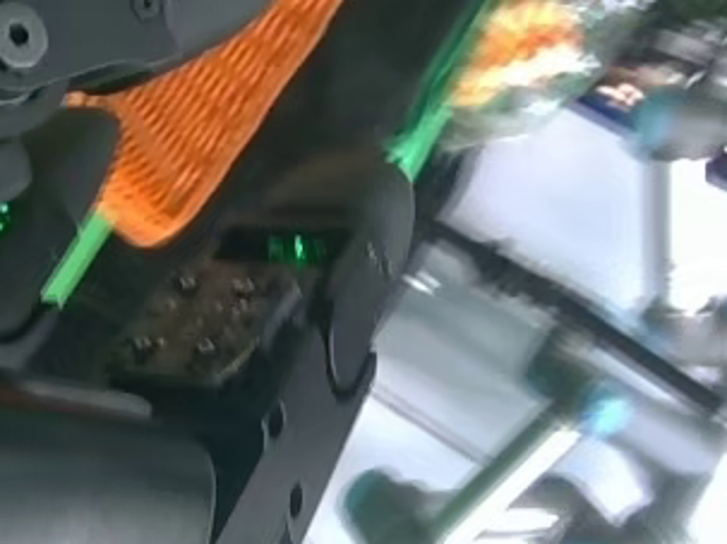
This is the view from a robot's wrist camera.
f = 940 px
the spot at pixel 665,140 distance from lens: 1.54 metres
the spot at pixel 505,375 z distance from camera: 1.68 metres
the spot at pixel 665,140 ↔ the spot at pixel 221,159 distance: 1.20 metres
measured depth of the spot at pixel 221,159: 0.48 metres
the spot at pixel 452,485 camera depth: 1.83 metres
the spot at pixel 677,104 camera distance: 1.51 metres
3D distance between the spot at pixel 677,104 and the spot at pixel 505,375: 0.53 metres
